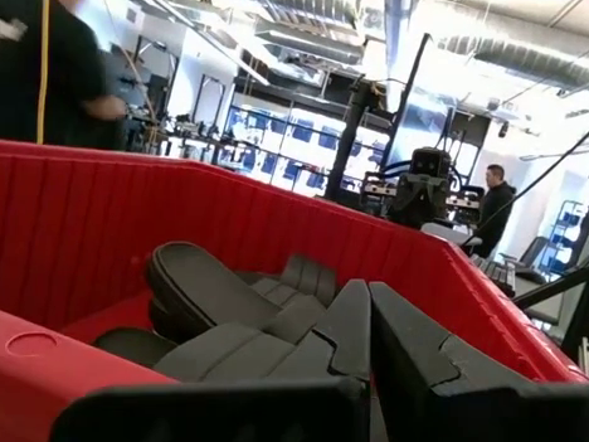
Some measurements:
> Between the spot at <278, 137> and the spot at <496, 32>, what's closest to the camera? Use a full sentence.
In the comparison between the spot at <278, 137> and the spot at <496, 32>, the closer to the camera is the spot at <496, 32>.
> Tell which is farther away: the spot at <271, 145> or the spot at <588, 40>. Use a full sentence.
Comparing how far the spot at <271, 145> and the spot at <588, 40> are from the camera, the farther is the spot at <271, 145>.
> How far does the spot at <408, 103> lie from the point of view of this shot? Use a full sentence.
In this image, the depth of the spot at <408, 103> is roughly 126 centimeters.
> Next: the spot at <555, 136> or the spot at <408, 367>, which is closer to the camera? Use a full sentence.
Of the spot at <555, 136> and the spot at <408, 367>, the shallower in depth is the spot at <408, 367>.
